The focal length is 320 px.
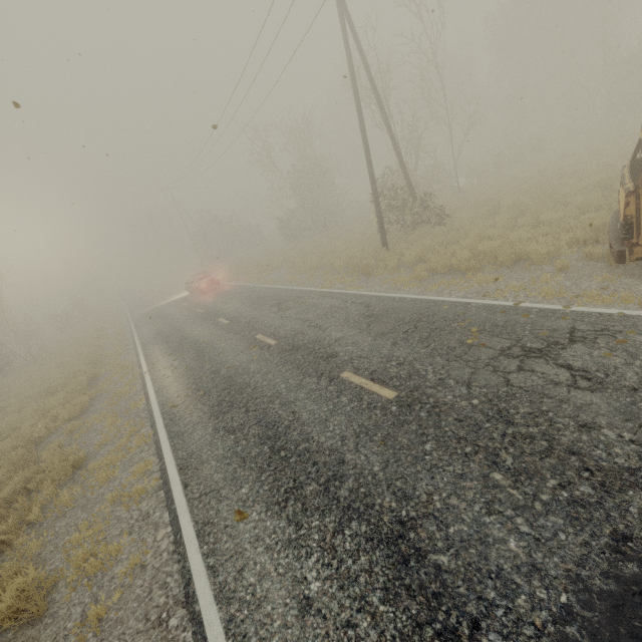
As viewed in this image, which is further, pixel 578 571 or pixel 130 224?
pixel 130 224

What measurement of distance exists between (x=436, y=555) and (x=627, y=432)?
246 centimetres

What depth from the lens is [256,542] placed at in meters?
4.05

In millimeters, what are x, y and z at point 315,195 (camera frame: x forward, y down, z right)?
(28234, -11073, -485)

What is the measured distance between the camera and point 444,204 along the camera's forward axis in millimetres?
19922

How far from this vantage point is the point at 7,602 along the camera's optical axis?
4234mm

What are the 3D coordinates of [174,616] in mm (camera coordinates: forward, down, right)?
(3781, 3480, -1731)

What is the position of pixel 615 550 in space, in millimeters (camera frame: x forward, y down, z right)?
(2660, 1900, 2440)

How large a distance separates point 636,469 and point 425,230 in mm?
13404

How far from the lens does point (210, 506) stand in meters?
4.91

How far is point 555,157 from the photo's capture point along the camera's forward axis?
68.5ft

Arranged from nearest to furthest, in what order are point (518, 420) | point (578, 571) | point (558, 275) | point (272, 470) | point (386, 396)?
point (578, 571) → point (518, 420) → point (272, 470) → point (386, 396) → point (558, 275)

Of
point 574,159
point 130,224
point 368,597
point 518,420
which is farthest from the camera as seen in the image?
point 130,224

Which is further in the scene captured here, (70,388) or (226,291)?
(226,291)

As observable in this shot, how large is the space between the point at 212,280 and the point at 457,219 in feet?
55.4

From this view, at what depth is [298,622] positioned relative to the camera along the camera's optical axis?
3.11 m

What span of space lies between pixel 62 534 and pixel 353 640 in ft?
19.7

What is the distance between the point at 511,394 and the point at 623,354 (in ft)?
5.42

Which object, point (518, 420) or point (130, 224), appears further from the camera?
point (130, 224)

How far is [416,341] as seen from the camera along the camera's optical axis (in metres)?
6.78

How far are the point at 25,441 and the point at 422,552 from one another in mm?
12616

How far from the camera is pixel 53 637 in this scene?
415 cm
